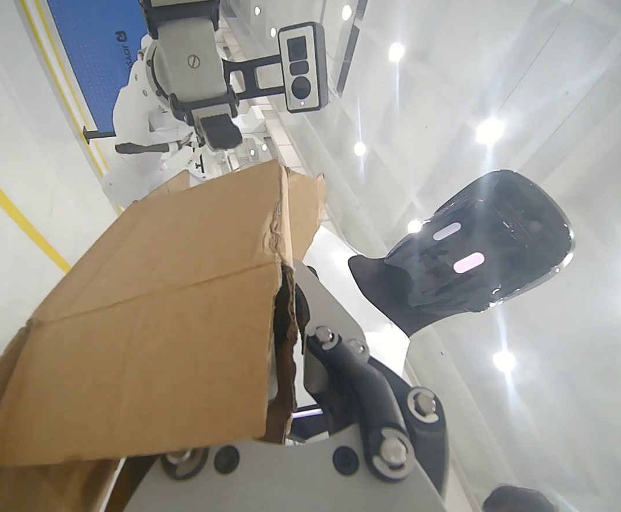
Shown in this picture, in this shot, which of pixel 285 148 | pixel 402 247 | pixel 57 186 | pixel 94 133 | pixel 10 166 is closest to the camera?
pixel 402 247

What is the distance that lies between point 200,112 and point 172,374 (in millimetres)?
210

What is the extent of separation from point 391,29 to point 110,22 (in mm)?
4365

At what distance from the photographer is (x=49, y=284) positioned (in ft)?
5.175

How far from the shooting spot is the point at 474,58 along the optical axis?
3928 mm

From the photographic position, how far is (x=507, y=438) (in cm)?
381.7

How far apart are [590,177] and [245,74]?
164.31 inches

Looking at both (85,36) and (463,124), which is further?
(463,124)

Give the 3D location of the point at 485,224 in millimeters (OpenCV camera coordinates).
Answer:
(222, -40, 363)

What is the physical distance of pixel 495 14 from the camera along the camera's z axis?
11.626 feet

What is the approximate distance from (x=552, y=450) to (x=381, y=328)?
473.2 cm

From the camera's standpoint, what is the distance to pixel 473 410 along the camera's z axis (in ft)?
14.123

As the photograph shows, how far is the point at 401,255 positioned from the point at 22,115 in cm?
253.2

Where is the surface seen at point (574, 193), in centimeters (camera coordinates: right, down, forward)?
(294.7, -70.1, 313.6)

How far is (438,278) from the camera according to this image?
389 millimetres

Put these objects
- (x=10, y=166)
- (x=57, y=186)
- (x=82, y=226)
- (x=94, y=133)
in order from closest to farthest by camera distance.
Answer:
(x=10, y=166) → (x=57, y=186) → (x=82, y=226) → (x=94, y=133)

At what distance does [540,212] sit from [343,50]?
6.330 meters

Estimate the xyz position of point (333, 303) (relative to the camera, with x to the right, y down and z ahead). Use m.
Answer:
(0.009, 0.018, 0.107)

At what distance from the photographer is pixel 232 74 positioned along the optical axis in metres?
0.284

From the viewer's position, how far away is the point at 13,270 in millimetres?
1277

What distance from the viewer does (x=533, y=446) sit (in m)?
3.496

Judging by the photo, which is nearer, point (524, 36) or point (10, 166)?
point (10, 166)

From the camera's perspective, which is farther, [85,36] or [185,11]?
[85,36]
